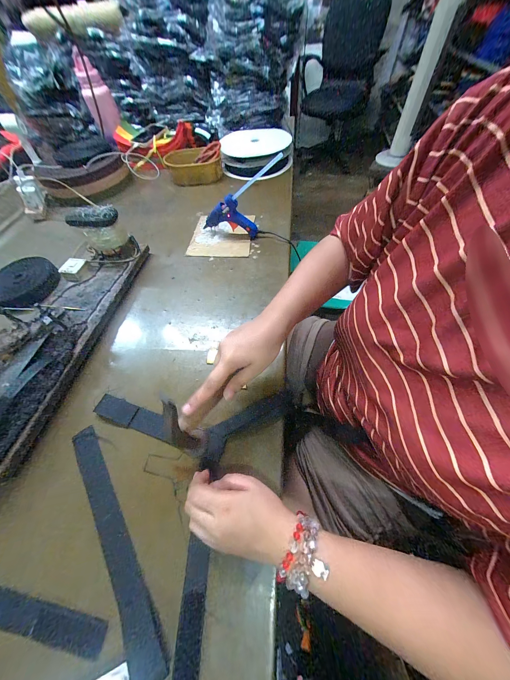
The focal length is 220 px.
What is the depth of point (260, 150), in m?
0.761
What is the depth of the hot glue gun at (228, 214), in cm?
53.8
